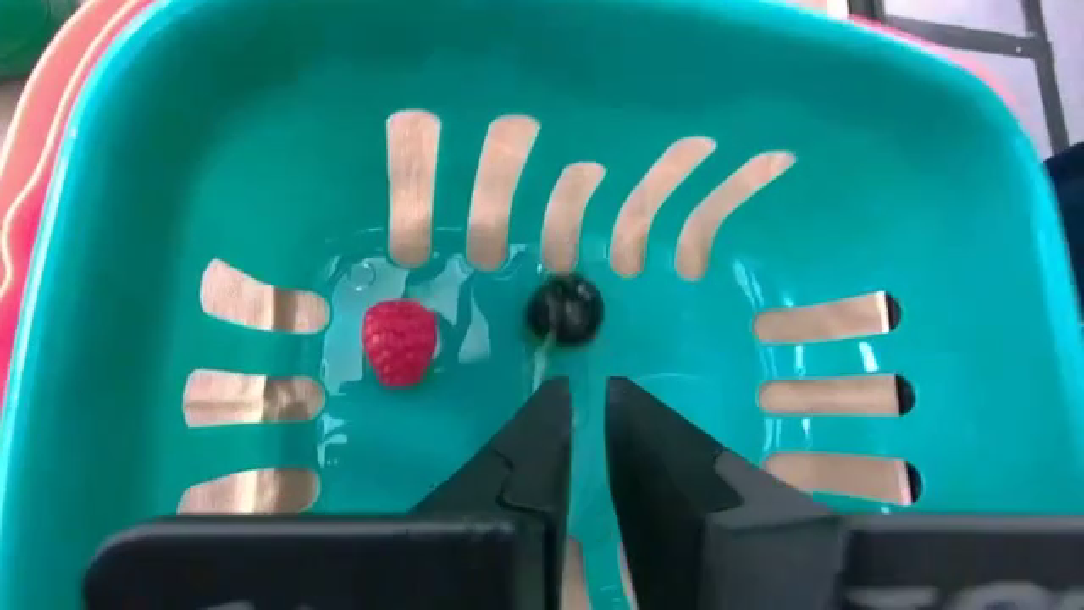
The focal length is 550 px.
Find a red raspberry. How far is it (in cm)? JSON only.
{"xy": [402, 344], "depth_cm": 17.0}
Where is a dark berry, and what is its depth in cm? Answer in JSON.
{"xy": [563, 309], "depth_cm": 19.4}
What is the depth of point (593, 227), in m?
0.195
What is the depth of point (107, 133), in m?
0.091
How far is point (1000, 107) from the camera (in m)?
0.133
